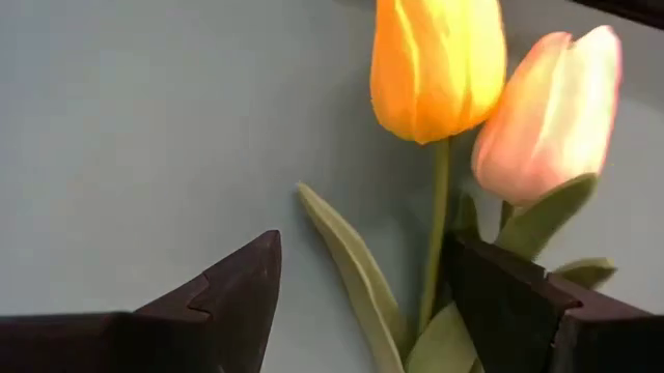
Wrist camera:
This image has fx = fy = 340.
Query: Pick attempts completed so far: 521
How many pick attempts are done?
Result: 521 pick attempts have been completed so far.
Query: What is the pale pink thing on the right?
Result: It is a pale pink tulip, possibly artificial.
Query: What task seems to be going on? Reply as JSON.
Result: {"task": "picking up or arranging tulips with a gripper"}
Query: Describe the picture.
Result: Two dark gripper fingers are open near a yellow-orange tulip and a pale pink tulip with green leaves, against a plain grey surface.
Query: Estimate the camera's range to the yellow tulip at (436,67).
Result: 8.5 centimetres.
